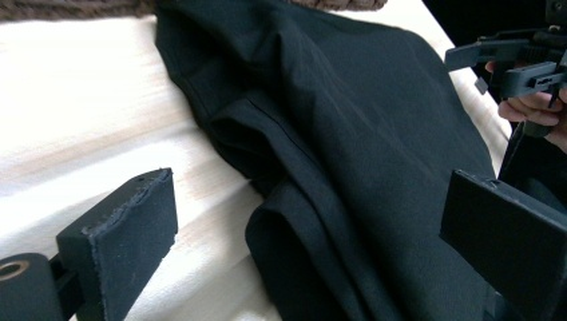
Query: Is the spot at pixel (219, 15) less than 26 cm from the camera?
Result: Yes.
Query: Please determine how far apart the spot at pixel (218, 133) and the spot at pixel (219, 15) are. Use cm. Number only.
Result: 5.8
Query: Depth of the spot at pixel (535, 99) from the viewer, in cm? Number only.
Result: 29.4
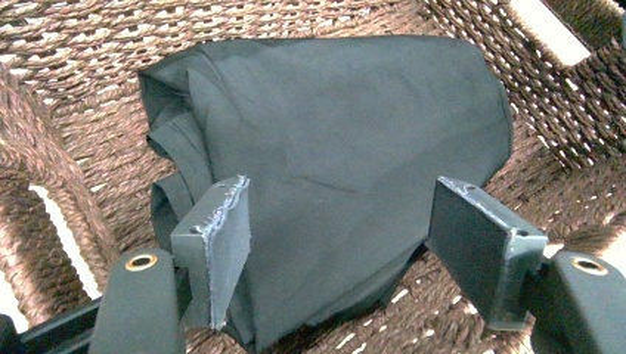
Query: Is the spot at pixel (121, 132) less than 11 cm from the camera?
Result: No.
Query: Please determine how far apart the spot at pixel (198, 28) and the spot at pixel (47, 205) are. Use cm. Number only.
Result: 15.6
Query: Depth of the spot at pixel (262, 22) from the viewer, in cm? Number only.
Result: 26.7
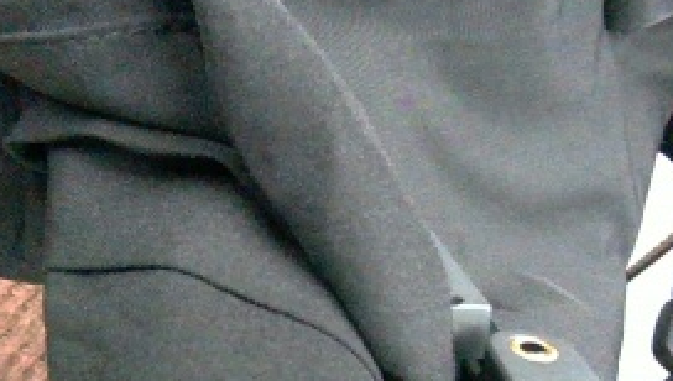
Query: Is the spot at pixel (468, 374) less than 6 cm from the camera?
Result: No.
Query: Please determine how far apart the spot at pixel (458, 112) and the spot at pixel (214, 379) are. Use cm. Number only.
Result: 9.9
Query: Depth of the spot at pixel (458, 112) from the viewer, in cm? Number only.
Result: 13.9
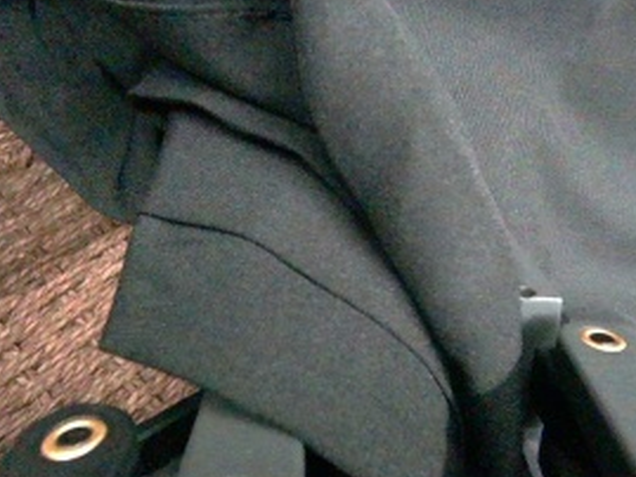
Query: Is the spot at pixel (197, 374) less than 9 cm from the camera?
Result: Yes.
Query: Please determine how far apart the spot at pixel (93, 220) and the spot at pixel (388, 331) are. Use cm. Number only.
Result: 19.7
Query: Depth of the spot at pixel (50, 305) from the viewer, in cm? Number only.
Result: 22.1
